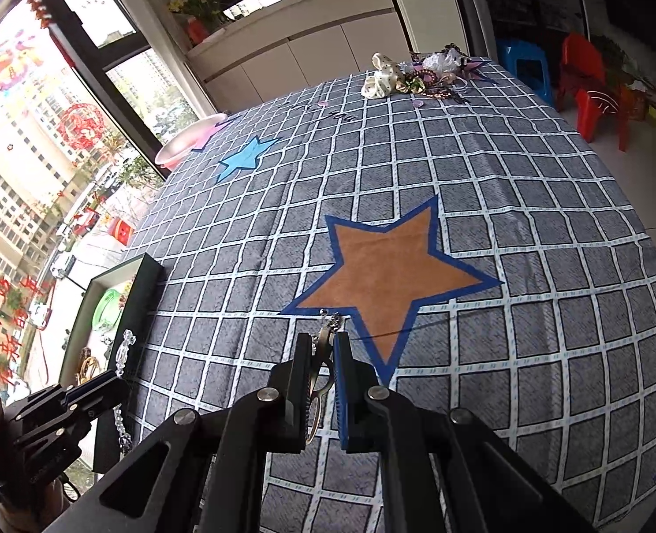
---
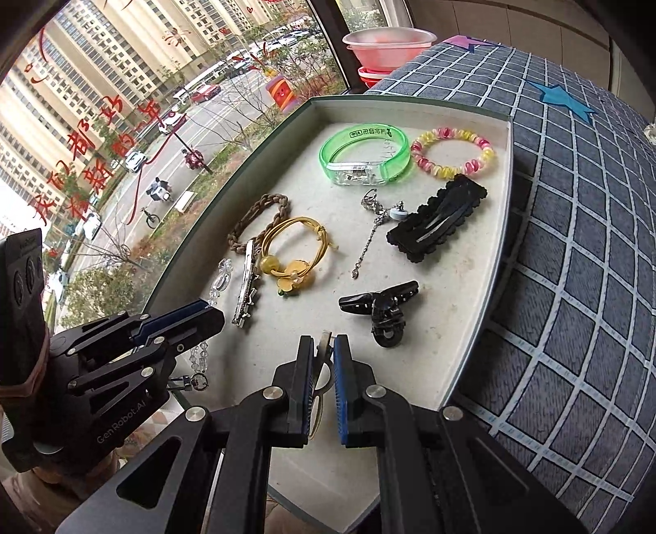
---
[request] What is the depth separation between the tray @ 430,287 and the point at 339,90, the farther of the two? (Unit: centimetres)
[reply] 84.8 centimeters
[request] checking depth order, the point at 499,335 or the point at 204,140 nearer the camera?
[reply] the point at 499,335
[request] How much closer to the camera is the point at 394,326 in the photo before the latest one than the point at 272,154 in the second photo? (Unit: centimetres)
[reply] 4.4 centimeters
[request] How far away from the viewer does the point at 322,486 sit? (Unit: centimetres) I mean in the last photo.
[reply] 10.5 centimeters
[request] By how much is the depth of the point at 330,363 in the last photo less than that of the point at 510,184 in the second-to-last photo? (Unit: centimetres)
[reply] 8.1 centimeters
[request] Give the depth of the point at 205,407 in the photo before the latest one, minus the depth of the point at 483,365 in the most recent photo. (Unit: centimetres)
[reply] 7.8 centimeters
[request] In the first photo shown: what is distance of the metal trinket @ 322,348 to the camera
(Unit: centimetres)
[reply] 12.1 centimeters
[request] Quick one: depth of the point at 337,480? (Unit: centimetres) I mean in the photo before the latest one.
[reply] 12.8 centimeters
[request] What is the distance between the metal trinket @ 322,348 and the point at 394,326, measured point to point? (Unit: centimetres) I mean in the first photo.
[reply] 7.1 centimeters
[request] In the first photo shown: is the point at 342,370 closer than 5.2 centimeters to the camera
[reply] no
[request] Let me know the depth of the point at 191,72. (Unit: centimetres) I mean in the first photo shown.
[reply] 107.3 centimeters
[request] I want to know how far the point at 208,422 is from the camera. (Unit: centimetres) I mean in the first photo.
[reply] 6.5 centimeters
